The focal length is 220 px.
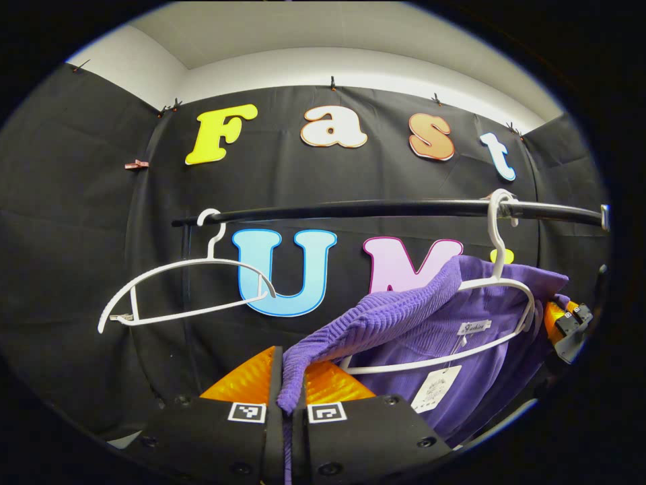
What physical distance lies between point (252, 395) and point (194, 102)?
48.86 inches

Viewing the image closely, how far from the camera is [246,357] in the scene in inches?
24.61

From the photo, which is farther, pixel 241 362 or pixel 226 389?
pixel 241 362

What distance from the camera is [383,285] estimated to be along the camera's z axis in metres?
0.627

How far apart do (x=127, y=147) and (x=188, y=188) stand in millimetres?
439

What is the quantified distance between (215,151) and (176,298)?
0.668 metres

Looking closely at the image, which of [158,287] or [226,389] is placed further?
[158,287]

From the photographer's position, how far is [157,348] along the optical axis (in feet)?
2.053

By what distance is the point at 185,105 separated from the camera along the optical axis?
0.715 meters

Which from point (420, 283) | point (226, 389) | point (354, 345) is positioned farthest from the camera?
point (420, 283)

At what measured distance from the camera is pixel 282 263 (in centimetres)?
64.8

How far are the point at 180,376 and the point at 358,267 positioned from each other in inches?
37.04

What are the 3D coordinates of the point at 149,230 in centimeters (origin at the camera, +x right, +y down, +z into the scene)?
(-69.2, -5.9, 65.6)

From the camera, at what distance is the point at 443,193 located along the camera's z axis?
66.4 centimetres

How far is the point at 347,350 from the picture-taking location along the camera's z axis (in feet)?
0.387

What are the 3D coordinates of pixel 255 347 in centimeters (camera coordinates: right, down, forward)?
(-21.7, 41.2, 62.7)

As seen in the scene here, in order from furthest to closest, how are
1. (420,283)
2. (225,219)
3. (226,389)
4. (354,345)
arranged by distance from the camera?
(420,283) → (225,219) → (354,345) → (226,389)

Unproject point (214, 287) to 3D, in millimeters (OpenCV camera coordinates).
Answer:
(-364, 174, 646)

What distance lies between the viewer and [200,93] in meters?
0.731

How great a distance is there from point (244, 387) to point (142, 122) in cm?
123.7

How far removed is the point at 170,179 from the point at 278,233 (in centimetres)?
53.8

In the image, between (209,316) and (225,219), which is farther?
(209,316)

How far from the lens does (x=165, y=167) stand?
26.64 inches
